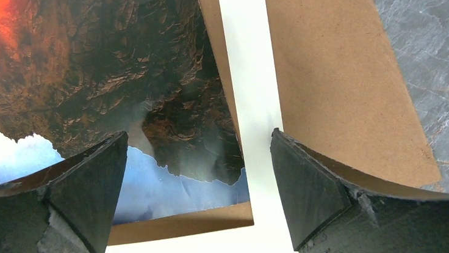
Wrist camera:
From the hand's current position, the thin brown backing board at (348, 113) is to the right.
